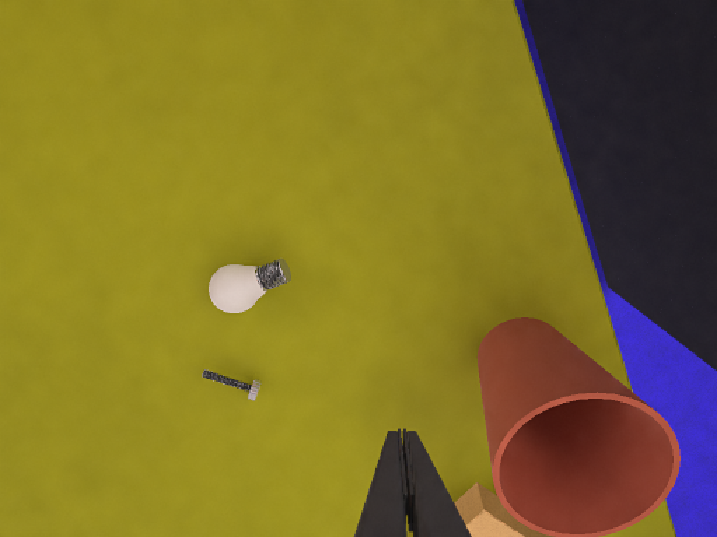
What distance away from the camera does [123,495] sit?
37.6cm

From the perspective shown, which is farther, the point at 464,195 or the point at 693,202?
the point at 693,202

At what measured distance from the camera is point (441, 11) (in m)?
0.251

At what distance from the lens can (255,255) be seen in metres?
0.302

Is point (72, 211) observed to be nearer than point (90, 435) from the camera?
Yes

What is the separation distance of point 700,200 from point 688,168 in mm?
53

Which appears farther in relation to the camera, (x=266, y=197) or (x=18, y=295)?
(x=18, y=295)

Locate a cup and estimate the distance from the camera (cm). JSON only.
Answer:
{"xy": [569, 444], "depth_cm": 27.3}

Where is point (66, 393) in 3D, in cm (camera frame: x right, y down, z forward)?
(-22.2, 9.5, 34.6)

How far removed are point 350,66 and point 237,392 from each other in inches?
9.35

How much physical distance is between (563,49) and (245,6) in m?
0.906

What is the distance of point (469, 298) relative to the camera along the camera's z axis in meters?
0.303

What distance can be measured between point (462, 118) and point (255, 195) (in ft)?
0.443

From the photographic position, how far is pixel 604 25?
763 mm

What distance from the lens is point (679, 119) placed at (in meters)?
0.665

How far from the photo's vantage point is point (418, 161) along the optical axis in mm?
277

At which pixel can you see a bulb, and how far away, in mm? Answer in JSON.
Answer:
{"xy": [245, 284], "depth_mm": 280}

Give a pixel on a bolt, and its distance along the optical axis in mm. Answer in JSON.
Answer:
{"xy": [235, 383], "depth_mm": 324}

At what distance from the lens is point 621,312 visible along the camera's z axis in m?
1.294

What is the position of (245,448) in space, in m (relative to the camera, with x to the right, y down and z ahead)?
(-0.088, 0.140, 0.353)
